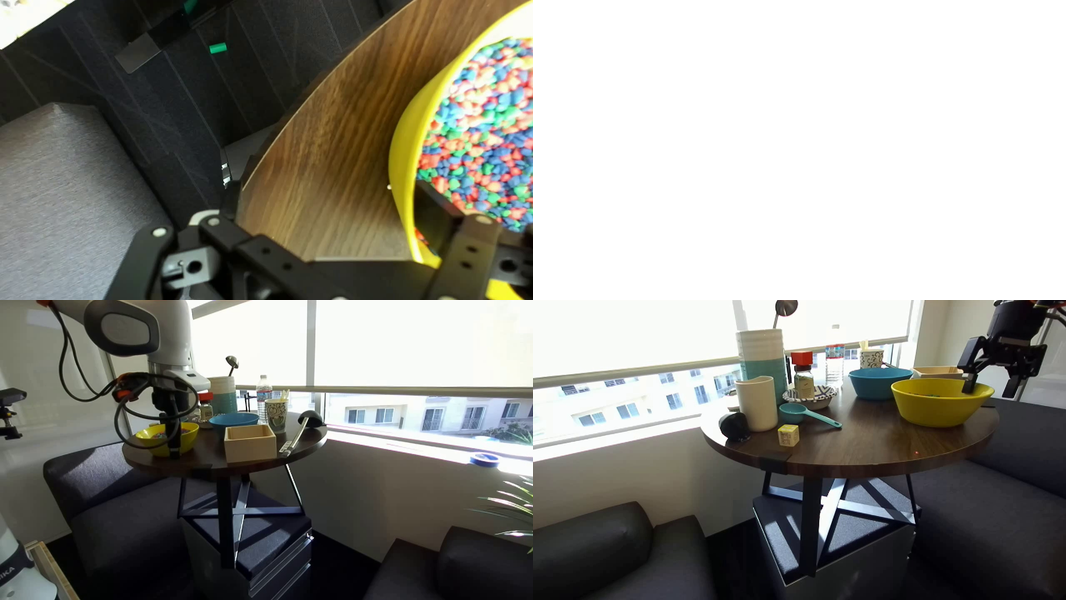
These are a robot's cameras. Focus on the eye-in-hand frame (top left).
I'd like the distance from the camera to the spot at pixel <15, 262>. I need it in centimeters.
77.5

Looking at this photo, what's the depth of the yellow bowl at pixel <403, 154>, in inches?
6.4

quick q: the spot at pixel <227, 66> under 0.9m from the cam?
nope

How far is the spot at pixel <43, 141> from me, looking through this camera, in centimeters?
74.2

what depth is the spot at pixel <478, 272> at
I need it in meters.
0.082

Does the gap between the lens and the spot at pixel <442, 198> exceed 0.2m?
nope

